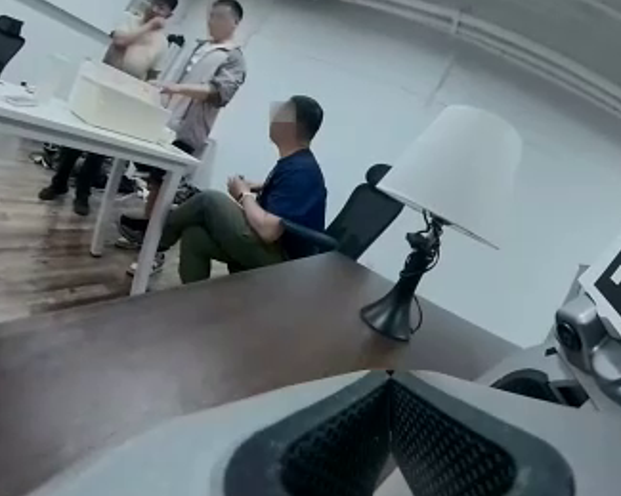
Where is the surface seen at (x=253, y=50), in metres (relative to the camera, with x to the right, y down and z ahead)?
(-0.852, -2.519, 3.343)

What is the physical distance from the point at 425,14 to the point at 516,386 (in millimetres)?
3100

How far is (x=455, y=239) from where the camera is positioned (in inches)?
96.87

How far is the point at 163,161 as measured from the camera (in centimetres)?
110.9

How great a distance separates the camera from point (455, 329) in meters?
0.582

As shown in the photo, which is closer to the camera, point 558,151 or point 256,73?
point 558,151

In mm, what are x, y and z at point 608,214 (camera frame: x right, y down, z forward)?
(2766, -292, 1787)

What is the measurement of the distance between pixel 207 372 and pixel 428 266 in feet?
1.122

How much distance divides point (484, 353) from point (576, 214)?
8.551 ft

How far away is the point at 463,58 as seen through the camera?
2.326 m

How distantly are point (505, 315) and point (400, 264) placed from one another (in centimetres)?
115.3

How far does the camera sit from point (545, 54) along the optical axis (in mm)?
1538

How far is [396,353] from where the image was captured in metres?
0.382

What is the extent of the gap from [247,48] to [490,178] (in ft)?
13.510

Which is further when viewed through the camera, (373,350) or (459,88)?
(459,88)

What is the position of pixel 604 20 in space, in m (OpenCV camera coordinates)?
(2.519, -2.126, 1.266)

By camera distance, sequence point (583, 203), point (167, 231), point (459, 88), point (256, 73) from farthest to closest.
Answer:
point (256, 73) → point (459, 88) → point (583, 203) → point (167, 231)

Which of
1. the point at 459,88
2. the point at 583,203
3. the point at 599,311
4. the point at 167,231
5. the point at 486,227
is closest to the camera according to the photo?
the point at 599,311

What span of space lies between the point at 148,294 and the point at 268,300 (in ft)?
0.491

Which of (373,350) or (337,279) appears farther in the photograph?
(337,279)

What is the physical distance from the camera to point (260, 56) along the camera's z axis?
10.794ft

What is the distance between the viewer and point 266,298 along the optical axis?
1.284 feet

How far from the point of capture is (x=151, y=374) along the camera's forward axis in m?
0.202
